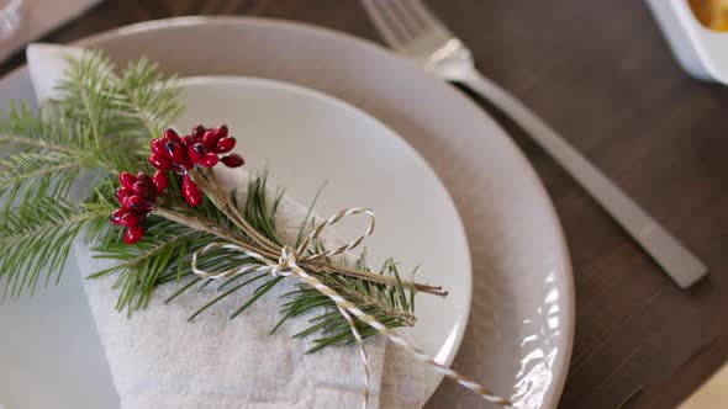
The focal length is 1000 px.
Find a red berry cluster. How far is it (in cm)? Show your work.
Location: (194, 154)
Opposite edges: (151, 163), (235, 144)
Span in pixels = √((235 - 151)² + (163 - 144)²) = 86 px
True span ≈ 3.1 cm
Distance from the camera = focal length × true span / span in pixels = 1000 × 3.1 / 86 = 36.0 cm
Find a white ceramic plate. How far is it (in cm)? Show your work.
Location: (351, 180)
Opposite edges: (207, 76), (469, 296)
Span in pixels = √((469 - 207)² + (296 - 76)²) = 342 px
True span ≈ 14.7 cm
Distance from the camera = focal length × true span / span in pixels = 1000 × 14.7 / 342 = 43.0 cm
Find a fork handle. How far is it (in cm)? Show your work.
Location: (597, 185)
Opposite edges: (474, 72), (696, 279)
Span in pixels = √((696 - 474)² + (279 - 72)²) = 304 px
True span ≈ 13.8 cm
Distance from the camera = focal length × true span / span in pixels = 1000 × 13.8 / 304 = 45.4 cm
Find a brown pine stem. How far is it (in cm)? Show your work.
Location: (274, 256)
Opposite edges: (156, 212), (444, 296)
Span in pixels = √((444 - 156)² + (296 - 212)²) = 300 px
True span ≈ 11.2 cm
Distance from the camera = focal length × true span / span in pixels = 1000 × 11.2 / 300 = 37.3 cm
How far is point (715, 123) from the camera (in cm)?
48.0
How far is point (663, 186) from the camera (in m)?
0.47
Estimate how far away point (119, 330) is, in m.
0.37
